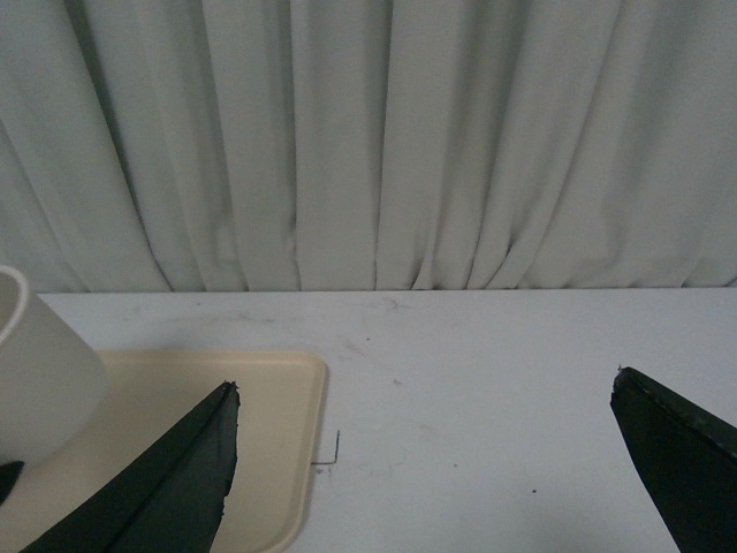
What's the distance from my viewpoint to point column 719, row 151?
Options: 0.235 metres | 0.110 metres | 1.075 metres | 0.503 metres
0.503 metres
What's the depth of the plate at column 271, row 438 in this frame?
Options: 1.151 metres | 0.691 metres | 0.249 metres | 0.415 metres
0.415 metres
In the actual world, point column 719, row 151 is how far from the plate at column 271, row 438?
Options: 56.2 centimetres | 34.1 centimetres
56.2 centimetres
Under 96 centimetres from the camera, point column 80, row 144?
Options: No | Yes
Yes
